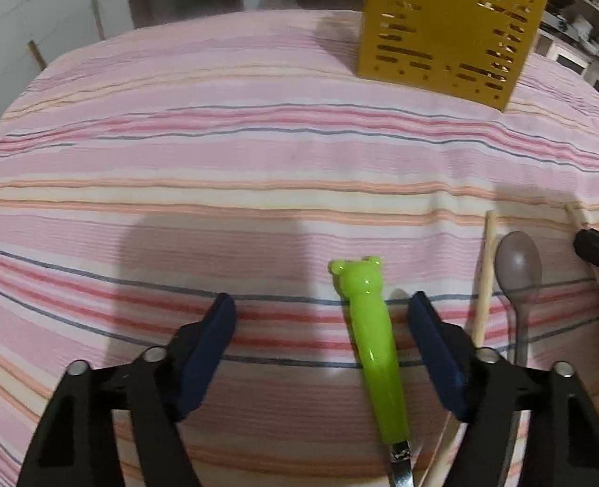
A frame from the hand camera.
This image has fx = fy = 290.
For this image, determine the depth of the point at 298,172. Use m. about 0.160 meters
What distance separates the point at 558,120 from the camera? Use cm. about 20.1 centimeters
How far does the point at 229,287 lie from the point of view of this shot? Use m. about 0.127 meters
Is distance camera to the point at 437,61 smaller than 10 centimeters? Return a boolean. false
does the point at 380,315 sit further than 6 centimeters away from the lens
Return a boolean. true
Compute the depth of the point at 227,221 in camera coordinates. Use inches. about 5.7 inches
